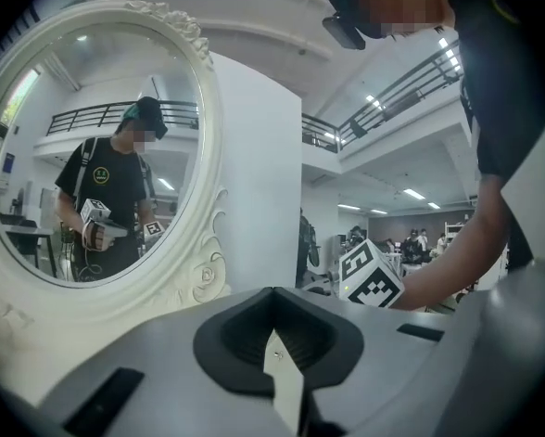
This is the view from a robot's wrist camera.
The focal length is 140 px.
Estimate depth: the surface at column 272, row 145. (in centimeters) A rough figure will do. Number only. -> 68
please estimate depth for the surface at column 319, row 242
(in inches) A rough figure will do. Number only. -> 169
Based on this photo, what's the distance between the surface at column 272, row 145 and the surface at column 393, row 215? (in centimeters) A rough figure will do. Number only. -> 605
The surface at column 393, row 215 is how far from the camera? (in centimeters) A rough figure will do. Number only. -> 451
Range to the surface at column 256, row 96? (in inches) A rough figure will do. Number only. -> 26
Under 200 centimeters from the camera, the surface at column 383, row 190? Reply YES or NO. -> NO.
